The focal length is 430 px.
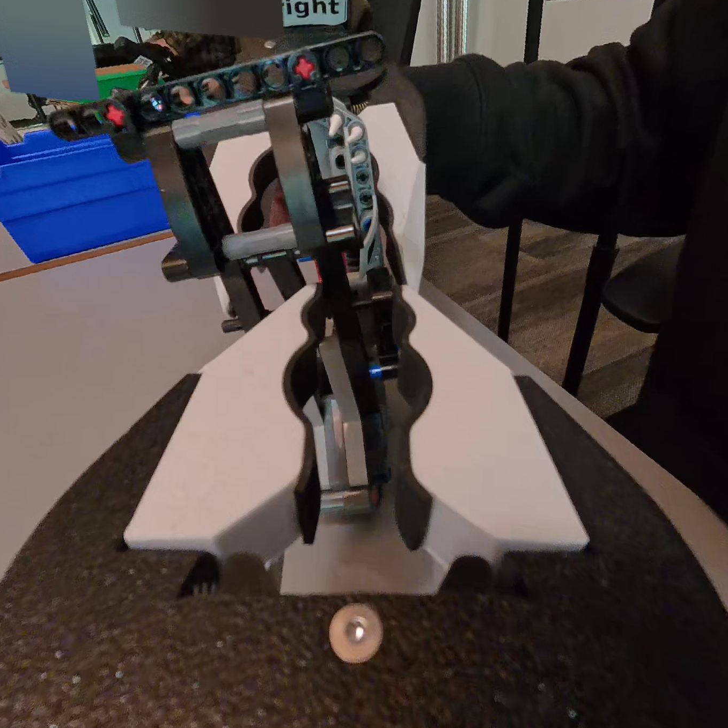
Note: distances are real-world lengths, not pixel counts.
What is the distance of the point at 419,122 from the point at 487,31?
3825mm

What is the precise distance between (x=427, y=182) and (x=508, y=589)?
301 millimetres

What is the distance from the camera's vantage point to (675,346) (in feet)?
0.768

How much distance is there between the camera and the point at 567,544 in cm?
6.6

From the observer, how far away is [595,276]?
67.9cm

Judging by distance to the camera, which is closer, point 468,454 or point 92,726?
point 92,726

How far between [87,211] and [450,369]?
0.513 m

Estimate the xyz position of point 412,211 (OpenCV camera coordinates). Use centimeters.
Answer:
(1.9, -6.2, 17.0)

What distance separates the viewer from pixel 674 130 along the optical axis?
0.295m

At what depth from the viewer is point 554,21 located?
8.053 ft

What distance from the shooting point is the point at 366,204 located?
132mm

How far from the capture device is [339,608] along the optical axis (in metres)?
0.054

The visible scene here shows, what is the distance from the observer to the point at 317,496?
8.4 centimetres

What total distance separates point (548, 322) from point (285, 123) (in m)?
1.547

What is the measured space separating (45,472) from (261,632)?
0.848 ft

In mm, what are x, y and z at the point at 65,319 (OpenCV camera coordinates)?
(-261, -41, 373)

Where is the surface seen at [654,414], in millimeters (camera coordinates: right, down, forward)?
(155, 26, 235)

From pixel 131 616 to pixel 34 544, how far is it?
20mm

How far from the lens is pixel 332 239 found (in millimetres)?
118

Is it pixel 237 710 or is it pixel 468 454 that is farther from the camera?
pixel 468 454
